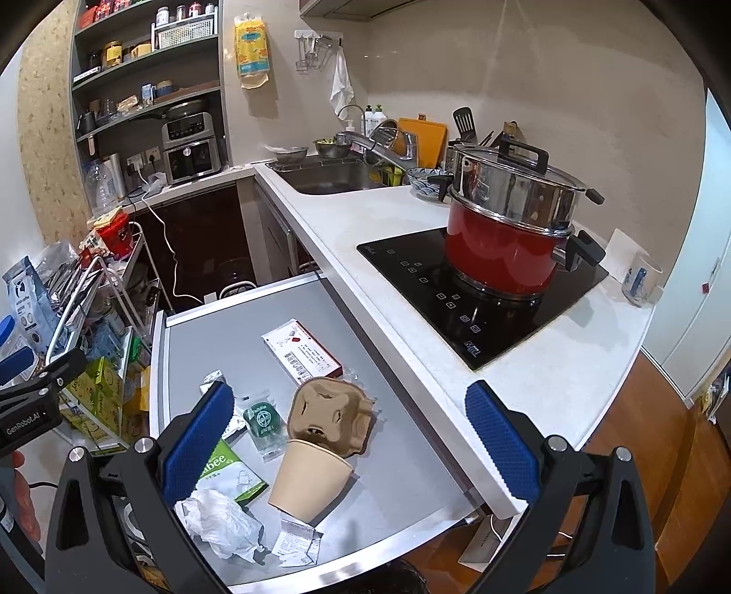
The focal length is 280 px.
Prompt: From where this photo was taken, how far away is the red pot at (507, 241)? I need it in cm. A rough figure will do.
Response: 32 centimeters

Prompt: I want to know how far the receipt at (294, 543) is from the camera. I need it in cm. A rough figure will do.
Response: 23 centimeters

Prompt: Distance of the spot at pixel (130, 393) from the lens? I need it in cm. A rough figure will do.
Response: 73 centimeters

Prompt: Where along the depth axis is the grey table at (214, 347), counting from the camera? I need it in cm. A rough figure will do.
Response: 47 centimeters

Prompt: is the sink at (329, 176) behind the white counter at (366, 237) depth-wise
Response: yes

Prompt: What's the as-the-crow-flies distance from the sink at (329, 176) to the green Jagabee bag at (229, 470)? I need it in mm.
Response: 1236 millimeters

